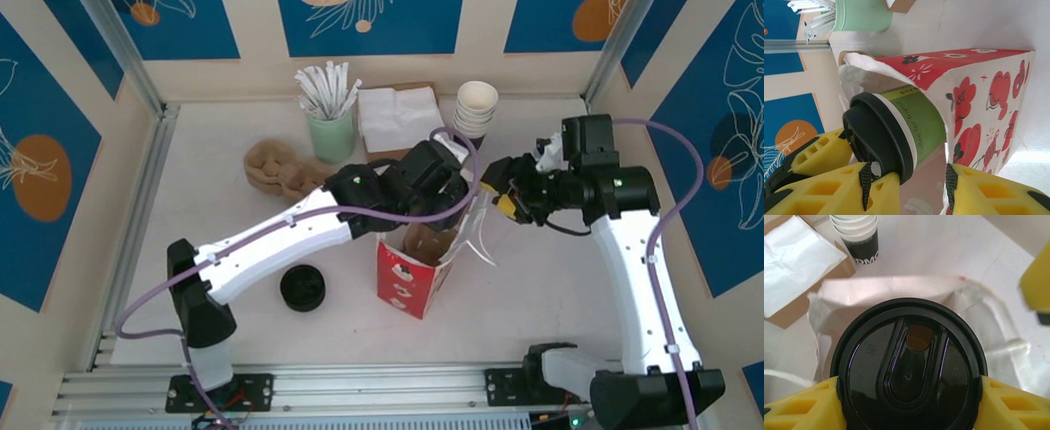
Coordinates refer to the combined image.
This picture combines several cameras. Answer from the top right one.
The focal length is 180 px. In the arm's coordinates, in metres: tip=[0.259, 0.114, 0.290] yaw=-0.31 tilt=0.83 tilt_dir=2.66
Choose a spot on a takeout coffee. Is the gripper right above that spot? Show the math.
Takeout coffee: pixel (920, 130)
Going straight down, the gripper lands at: (1039, 88)
Gap right in the image ≈ -0.026 m
Gap up in the image ≈ 0.002 m
Image right, in the arm's axes = (cos(yaw), sin(yaw)) = (cos(-0.31), sin(-0.31)) = (0.952, -0.305)
Image up, in the arm's axes = (-sin(yaw), cos(yaw)) = (0.305, 0.952)
Move = gap right × image right + gap up × image up = -0.026 × (0.952, -0.305) + 0.002 × (0.305, 0.952) = (-0.024, 0.010) m
Target = tip + move = (0.259, 0.114) + (-0.024, 0.010) = (0.235, 0.124) m
Distance to move = √((-0.024)² + 0.010²) = 0.026 m
Lined up (within 0.02 m)? 0.026 ≥ 0.02, so no
